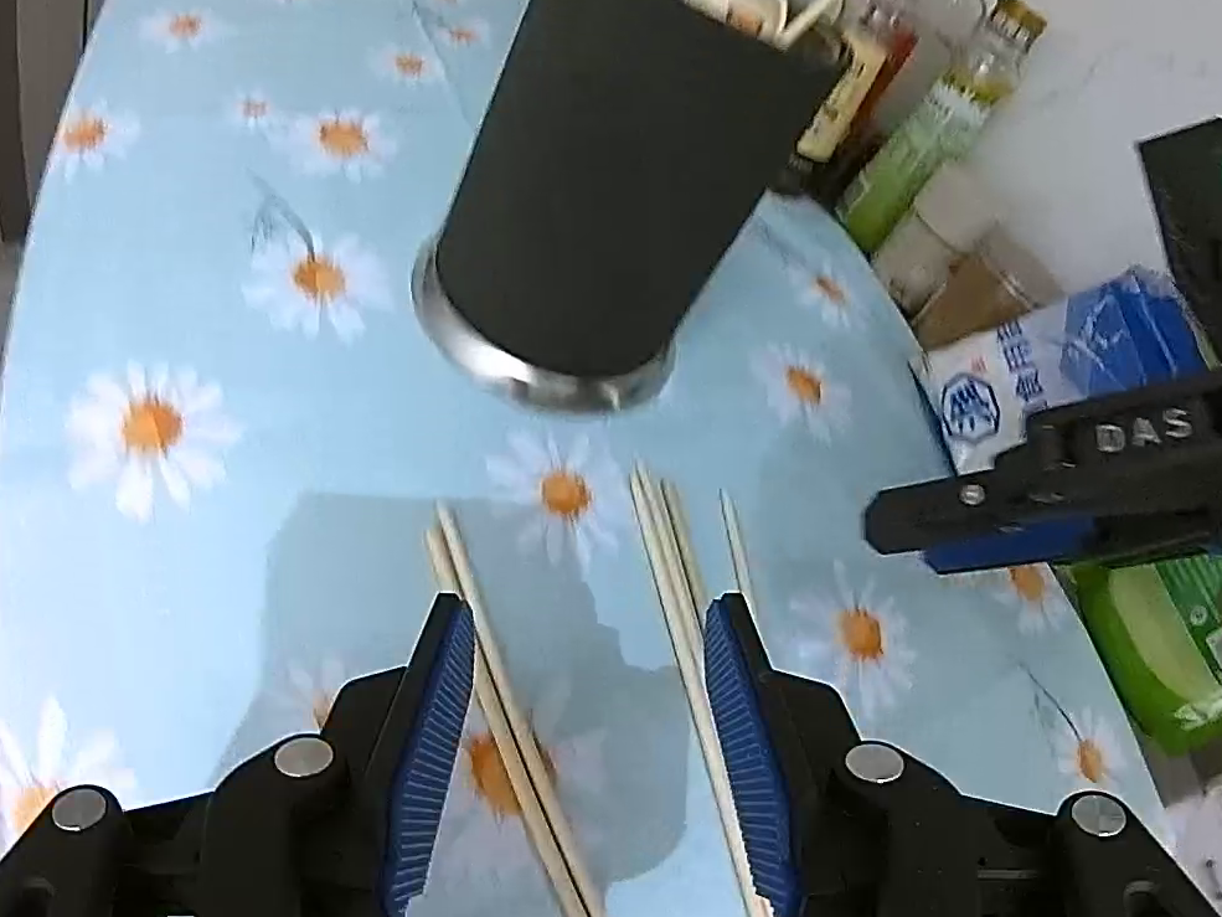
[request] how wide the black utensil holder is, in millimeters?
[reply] 97
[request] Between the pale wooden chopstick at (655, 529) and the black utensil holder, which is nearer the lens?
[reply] black utensil holder
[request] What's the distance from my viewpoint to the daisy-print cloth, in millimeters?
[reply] 241
